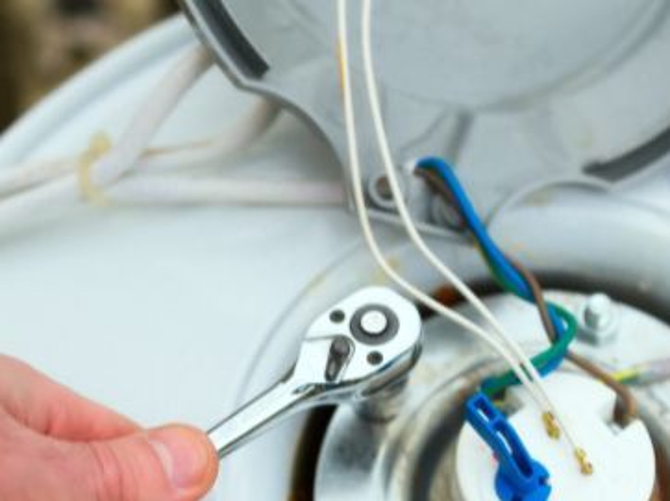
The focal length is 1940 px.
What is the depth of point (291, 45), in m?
0.584
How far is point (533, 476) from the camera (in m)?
0.563
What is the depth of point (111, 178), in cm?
61.1
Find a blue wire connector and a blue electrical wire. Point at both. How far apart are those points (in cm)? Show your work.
Blue wire connector: at (511, 457), depth ~ 56.1 cm
Blue electrical wire: at (487, 243), depth ~ 59.6 cm
Offset in the image plane ~ 6.6 cm
Depth offset = 59.6 - 56.1 = 3.5 cm
Total distance = sqrt(offset in the image plane**2 + depth offset**2) = sqrt(6.6**2 + 3.5**2) = 7.5 cm
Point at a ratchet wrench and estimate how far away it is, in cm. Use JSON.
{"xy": [319, 376], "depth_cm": 56.6}
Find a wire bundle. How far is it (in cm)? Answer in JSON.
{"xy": [524, 291], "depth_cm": 60.6}
